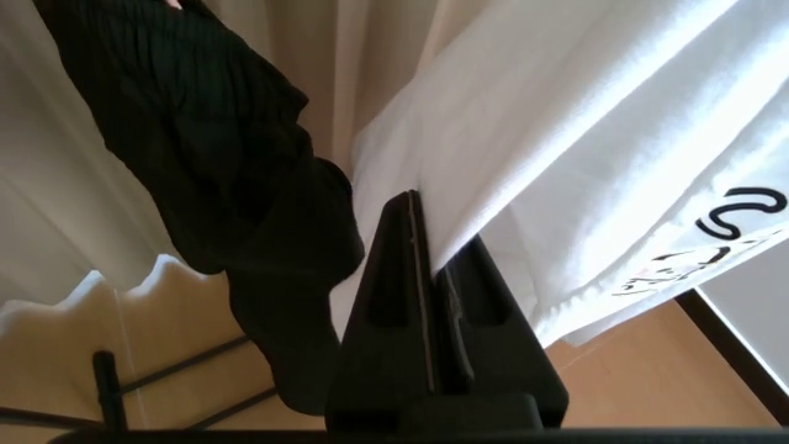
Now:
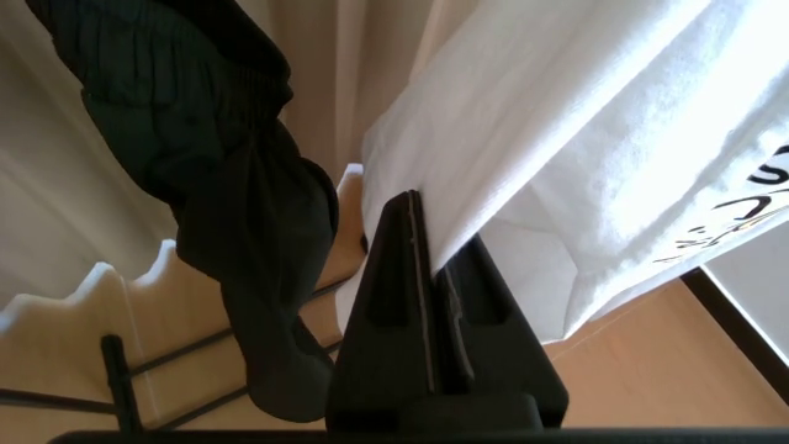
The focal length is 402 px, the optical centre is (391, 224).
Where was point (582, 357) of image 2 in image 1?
[576, 375]
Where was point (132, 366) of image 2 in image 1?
[123, 383]
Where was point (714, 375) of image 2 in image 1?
[707, 394]
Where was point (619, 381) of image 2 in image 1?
[613, 400]
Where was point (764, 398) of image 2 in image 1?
[758, 418]
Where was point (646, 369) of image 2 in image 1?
[640, 388]
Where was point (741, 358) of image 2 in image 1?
[734, 377]
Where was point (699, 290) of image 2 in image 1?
[691, 309]
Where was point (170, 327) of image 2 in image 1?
[164, 343]
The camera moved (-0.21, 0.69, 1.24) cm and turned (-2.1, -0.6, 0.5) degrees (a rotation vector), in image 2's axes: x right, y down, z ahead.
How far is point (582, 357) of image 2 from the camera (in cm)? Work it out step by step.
Match in image 1: (576, 375)
Lens distortion: small
With the camera's turn undone = (576, 375) rotated by (2.1, 0.6, -0.5) degrees = (580, 357)
Shift in x = 580 - 582 = -2 px, too small to triangulate
Depth by eye ~ 123.5 cm
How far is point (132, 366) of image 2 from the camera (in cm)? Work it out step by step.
Match in image 1: (123, 383)
Lens distortion: small
With the camera's turn undone = (123, 383) rotated by (2.1, 0.6, -0.5) degrees = (134, 367)
Shift in x = 134 - 132 = 2 px, too small to triangulate
Depth by eye ~ 99.9 cm
